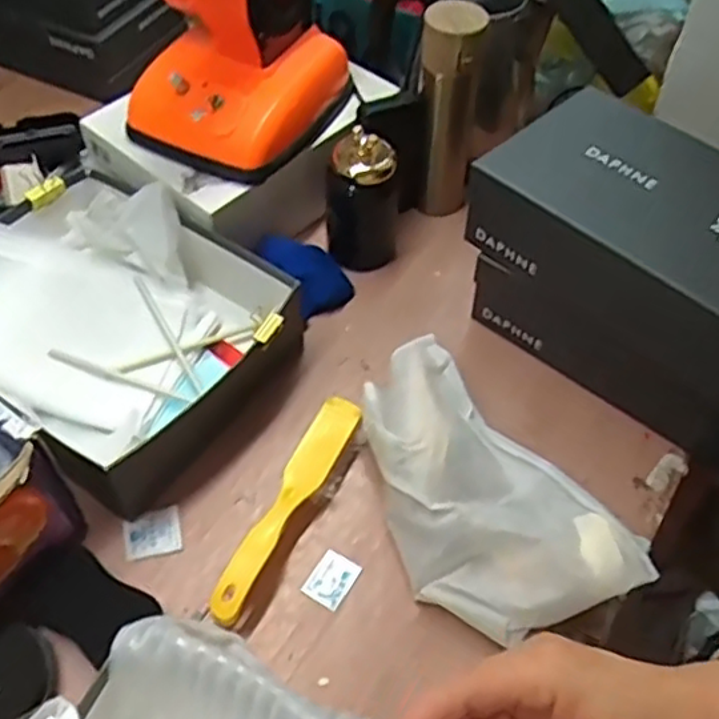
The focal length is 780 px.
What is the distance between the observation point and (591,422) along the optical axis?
781 mm

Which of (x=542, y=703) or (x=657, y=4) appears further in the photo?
(x=657, y=4)

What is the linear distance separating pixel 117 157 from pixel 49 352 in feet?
0.755

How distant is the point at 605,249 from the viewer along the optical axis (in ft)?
2.115

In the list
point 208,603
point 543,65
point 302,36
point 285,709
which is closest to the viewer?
point 285,709

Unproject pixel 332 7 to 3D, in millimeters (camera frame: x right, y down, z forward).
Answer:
(-34, -438, 974)

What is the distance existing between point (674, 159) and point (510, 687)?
1.736 feet

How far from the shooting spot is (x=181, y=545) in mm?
685

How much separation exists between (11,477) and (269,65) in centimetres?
47.2

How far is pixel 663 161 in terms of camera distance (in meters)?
0.685

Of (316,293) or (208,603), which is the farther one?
(316,293)

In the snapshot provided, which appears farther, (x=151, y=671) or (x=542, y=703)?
(x=151, y=671)

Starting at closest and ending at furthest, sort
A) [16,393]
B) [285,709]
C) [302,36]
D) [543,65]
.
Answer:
[285,709], [16,393], [302,36], [543,65]

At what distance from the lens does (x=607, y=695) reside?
31.9 cm

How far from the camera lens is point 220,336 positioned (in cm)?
81.4

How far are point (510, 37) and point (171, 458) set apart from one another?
578mm

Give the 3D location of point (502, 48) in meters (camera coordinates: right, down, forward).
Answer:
(0.159, -0.345, 0.866)

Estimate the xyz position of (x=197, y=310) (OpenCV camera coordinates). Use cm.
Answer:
(-16.7, -5.0, 81.0)

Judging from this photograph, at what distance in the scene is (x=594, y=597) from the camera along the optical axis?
0.605 meters

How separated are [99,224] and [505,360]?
0.446 meters

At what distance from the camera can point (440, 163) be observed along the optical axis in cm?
88.2

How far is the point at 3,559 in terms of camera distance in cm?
61.6

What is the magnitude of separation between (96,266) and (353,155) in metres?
0.286
